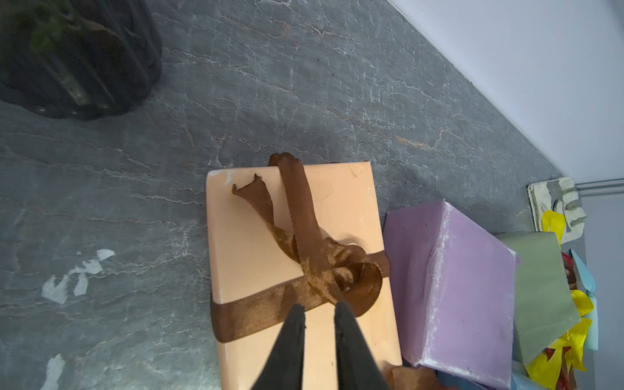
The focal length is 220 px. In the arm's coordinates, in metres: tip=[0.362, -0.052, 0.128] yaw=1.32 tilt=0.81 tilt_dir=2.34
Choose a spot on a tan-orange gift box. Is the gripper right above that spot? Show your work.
Tan-orange gift box: at (250, 264)
Where the gripper would land: (278, 293)
Offset right in the image ≈ -0.018 m
Offset up in the image ≈ 0.017 m
Image right, in the arm's axes = (cos(yaw), sin(yaw)) = (cos(1.32), sin(1.32)) = (0.248, 0.969)
Image up, in the arm's axes = (-sin(yaw), cos(yaw)) = (-0.969, 0.248)
Move = offset right × image right + offset up × image up = -0.018 × (0.248, 0.969) + 0.017 × (-0.969, 0.248) = (-0.021, -0.013) m
Goal = tip + move = (0.362, -0.052) + (-0.021, -0.013) = (0.341, -0.065) m
Length of the move = √((-0.021)² + (-0.013)²) = 0.025 m
Lined up (within 0.02 m)? 0.025 ≥ 0.02, so no
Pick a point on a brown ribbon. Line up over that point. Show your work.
Brown ribbon: at (343, 274)
Where the gripper would land: (278, 293)
Offset right in the image ≈ 0.046 m
Offset up in the image ≈ 0.008 m
Image right, in the arm's axes = (cos(yaw), sin(yaw)) = (cos(1.32), sin(1.32)) = (0.248, 0.969)
Image up, in the arm's axes = (-sin(yaw), cos(yaw)) = (-0.969, 0.248)
Move = offset right × image right + offset up × image up = 0.046 × (0.248, 0.969) + 0.008 × (-0.969, 0.248) = (0.004, 0.047) m
Goal = tip + move = (0.362, -0.052) + (0.004, 0.047) = (0.366, -0.005) m
Length of the move = √(0.004² + 0.047²) = 0.047 m
Lined up before the move (within 0.02 m)? 0.047 ≥ 0.02, so no
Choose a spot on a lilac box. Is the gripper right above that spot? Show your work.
Lilac box: at (453, 267)
Where the gripper would land: (278, 293)
Offset right in the image ≈ 0.157 m
Offset up in the image ≈ 0.006 m
Image right, in the arm's axes = (cos(yaw), sin(yaw)) = (cos(1.32), sin(1.32)) = (0.248, 0.969)
Image up, in the arm's axes = (-sin(yaw), cos(yaw)) = (-0.969, 0.248)
Move = offset right × image right + offset up × image up = 0.157 × (0.248, 0.969) + 0.006 × (-0.969, 0.248) = (0.033, 0.154) m
Goal = tip + move = (0.362, -0.052) + (0.033, 0.154) = (0.395, 0.102) m
Length of the move = √(0.033² + 0.154²) = 0.157 m
Lined up (within 0.02 m)? 0.157 ≥ 0.02, so no
